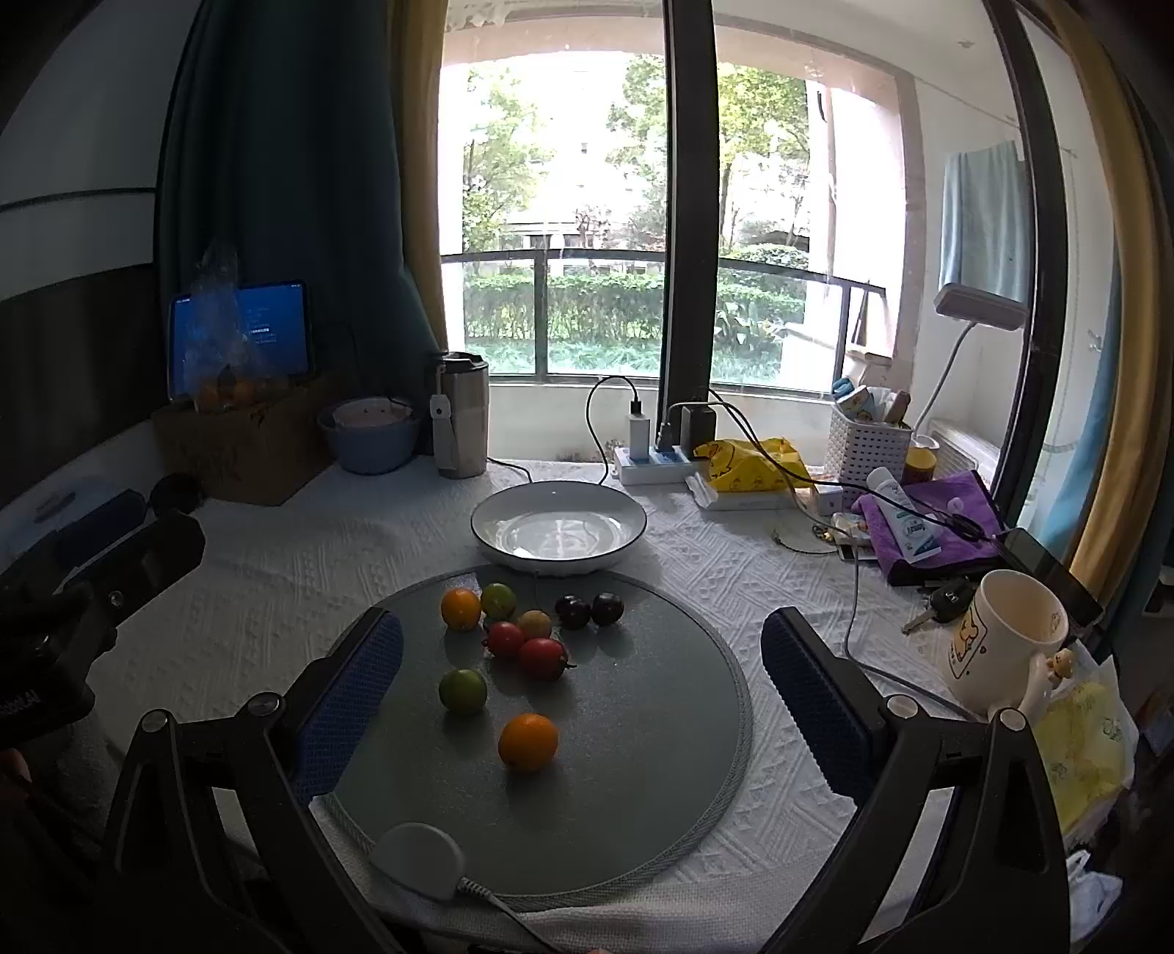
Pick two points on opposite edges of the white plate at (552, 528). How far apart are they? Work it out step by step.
Actual size: about 17.5 cm
Edges: (472, 528), (645, 528)
Apparent size = 645 - 472 = 173 px
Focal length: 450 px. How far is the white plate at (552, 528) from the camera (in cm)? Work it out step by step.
Depth = focal length * actual size / apparent size = 450 * 17.5 / 173 = 45.5 cm
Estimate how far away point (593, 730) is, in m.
0.259
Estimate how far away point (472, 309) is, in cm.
203.9
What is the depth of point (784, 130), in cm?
152.5
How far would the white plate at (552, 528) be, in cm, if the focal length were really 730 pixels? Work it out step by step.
Depth = focal length * actual size / apparent size = 730 * 17.5 / 173 = 73.8 cm
